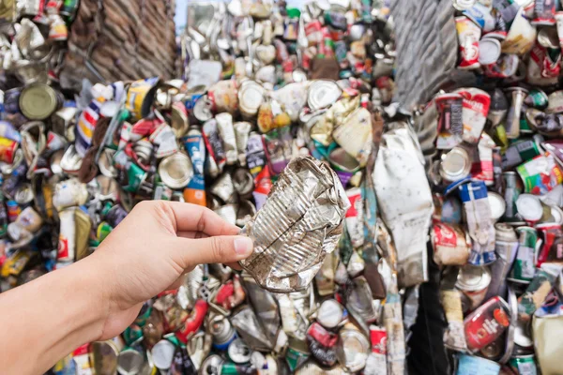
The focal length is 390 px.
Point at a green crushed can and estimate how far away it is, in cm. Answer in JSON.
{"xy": [524, 256], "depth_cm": 68.6}
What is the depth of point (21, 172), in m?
0.771
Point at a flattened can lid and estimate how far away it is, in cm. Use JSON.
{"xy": [38, 101], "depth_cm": 78.4}
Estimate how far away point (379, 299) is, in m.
0.697
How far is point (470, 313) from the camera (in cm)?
69.7
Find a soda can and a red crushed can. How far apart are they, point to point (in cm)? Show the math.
Soda can: at (479, 222), depth ≈ 68.6 cm
Red crushed can: at (486, 323), depth ≈ 67.6 cm
Difference across the image ≈ 17.6 cm
Depth difference = 68.6 - 67.6 = 1.0 cm
Total distance = sqrt(difference across the image^2 + depth difference^2) = sqrt(17.6^2 + 1.0^2) = 17.6 cm
